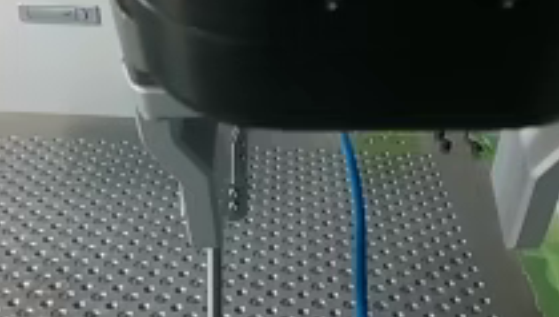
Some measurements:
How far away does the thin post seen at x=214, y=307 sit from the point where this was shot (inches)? 16.4
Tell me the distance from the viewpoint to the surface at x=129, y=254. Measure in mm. 562
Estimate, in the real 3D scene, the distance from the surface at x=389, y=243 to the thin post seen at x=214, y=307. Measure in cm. 20.8
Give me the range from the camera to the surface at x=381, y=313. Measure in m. 0.507
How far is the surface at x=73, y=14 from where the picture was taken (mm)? 1205
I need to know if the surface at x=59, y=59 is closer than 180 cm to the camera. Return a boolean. True
